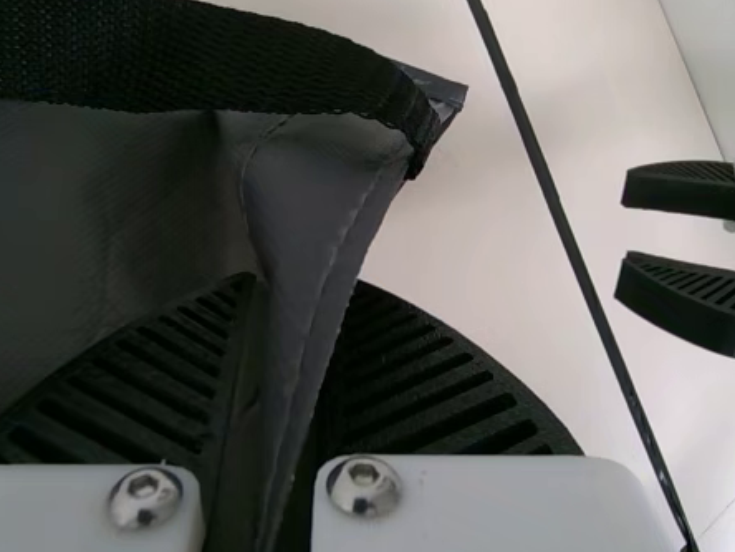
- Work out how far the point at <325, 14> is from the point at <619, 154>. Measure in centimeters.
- 33.1cm.
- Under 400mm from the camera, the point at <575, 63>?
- Nope.
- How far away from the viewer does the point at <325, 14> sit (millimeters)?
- 460mm.
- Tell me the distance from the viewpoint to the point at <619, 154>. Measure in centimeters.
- 62.9cm.
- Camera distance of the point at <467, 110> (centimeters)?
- 52.3cm.
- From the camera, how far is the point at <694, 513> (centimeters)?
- 57.9cm.
